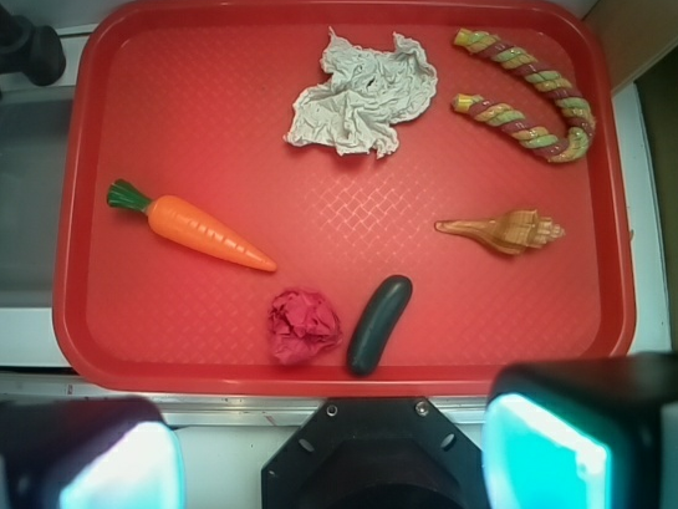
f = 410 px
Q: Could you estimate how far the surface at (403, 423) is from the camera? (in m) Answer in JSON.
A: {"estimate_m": 0.263}
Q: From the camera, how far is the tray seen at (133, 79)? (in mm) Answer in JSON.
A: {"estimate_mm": 309}
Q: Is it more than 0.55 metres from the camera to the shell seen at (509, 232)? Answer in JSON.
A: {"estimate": false}
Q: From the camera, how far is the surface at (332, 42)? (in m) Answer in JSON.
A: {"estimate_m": 0.309}
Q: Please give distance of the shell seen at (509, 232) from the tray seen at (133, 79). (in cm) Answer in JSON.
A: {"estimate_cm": 30.1}
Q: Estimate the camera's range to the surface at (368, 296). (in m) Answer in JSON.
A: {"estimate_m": 0.289}
